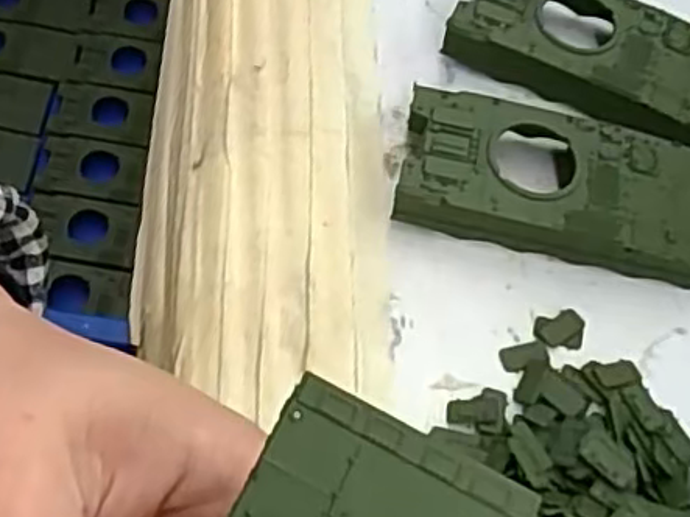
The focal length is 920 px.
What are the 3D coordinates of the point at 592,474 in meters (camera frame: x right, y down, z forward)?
(0.064, 0.055, 0.252)

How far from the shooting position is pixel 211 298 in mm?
273

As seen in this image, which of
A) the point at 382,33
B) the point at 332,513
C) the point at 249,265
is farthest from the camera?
the point at 382,33

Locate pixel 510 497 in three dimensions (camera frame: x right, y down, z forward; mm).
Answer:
(27, 40, 162)

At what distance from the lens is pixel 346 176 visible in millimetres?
299

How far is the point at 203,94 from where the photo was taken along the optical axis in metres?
0.31

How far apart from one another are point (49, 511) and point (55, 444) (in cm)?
1.3

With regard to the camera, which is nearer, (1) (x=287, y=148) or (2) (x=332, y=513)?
(2) (x=332, y=513)

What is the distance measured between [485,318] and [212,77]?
12.3cm

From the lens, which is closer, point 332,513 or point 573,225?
point 332,513

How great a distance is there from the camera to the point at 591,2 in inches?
13.14

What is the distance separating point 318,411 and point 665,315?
163mm

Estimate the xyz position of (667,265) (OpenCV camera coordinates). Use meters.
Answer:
(0.097, 0.001, 0.287)

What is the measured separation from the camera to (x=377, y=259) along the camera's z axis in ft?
0.94

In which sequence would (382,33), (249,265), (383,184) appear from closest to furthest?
(249,265) → (383,184) → (382,33)

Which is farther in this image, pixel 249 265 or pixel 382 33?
pixel 382 33

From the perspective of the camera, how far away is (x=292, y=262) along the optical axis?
0.908 feet

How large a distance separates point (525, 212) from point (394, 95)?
0.07 metres

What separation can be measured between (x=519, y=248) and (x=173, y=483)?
14.8cm

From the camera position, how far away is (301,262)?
0.909ft

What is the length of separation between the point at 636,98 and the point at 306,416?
198 millimetres

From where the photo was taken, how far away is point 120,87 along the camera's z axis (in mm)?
640

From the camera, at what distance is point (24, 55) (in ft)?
2.14
